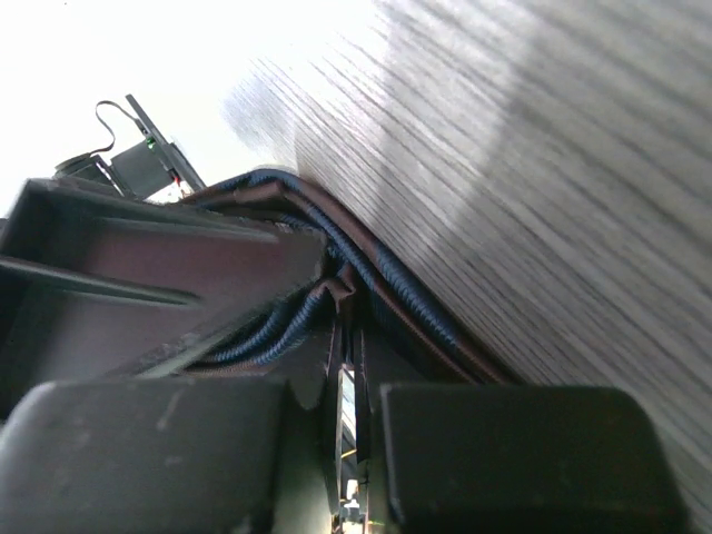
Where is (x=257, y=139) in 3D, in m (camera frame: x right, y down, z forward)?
(-0.034, -0.043, 0.147)

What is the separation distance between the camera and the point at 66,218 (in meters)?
0.122

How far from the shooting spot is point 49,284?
0.114 metres

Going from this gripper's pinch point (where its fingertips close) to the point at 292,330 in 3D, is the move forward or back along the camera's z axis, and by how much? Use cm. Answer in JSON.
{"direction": "back", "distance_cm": 2.7}

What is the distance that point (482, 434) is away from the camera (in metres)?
0.032

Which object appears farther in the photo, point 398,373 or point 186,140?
point 186,140

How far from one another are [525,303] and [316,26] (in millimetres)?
56

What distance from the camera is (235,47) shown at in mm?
110

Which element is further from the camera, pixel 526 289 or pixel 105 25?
pixel 105 25

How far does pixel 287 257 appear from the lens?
118mm

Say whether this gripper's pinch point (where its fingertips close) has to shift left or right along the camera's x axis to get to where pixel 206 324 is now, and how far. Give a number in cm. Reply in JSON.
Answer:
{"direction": "left", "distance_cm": 3.6}

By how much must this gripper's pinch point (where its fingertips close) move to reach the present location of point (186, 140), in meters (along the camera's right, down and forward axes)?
(-0.128, -0.114, 0.180)

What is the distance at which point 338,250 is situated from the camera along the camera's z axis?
4.75 inches

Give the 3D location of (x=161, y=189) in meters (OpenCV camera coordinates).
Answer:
(-0.250, -0.098, 0.554)

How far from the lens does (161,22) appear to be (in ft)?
0.550

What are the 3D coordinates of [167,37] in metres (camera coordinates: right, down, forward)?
(-0.078, -0.093, 0.176)

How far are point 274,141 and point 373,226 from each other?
0.162ft

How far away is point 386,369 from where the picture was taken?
0.091m

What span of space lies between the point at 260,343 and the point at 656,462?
109 millimetres

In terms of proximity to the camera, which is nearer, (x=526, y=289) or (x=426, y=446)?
(x=426, y=446)

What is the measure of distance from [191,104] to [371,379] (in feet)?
0.621

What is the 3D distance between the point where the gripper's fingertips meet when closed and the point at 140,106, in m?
0.528

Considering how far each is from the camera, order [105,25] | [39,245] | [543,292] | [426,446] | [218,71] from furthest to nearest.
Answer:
[105,25] > [218,71] > [39,245] > [543,292] > [426,446]

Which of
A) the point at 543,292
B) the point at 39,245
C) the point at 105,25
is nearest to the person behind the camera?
the point at 543,292

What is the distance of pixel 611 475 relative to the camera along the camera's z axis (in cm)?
3.1
